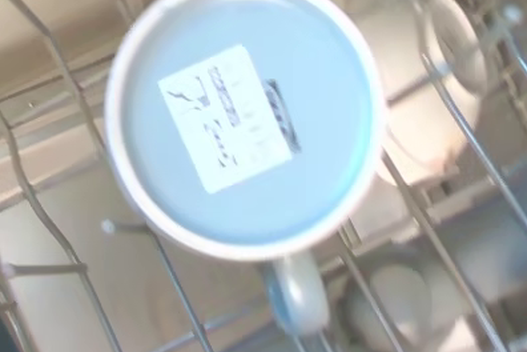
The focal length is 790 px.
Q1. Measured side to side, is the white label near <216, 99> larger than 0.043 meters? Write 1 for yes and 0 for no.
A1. 0

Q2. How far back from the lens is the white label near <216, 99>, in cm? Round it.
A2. Somewhere near 21 centimeters.

